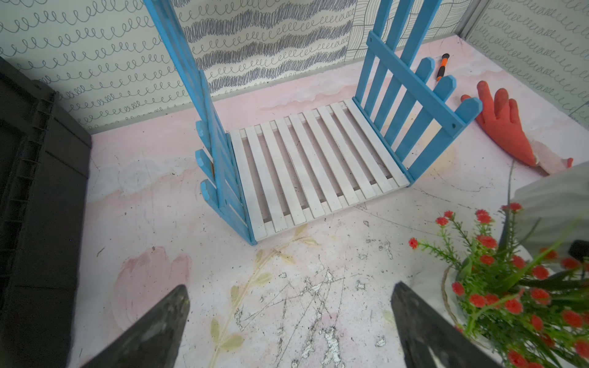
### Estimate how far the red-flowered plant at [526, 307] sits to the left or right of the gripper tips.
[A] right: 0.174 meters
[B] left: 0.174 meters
[A]

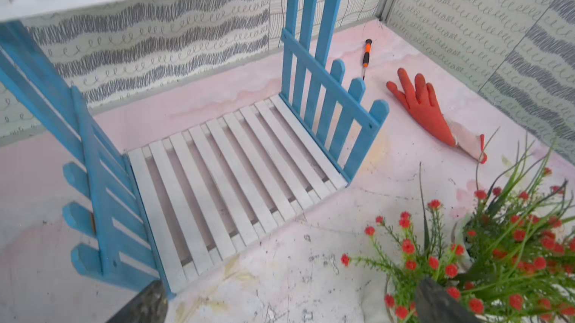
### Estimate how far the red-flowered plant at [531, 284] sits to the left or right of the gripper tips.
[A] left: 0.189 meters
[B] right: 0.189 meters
[B]

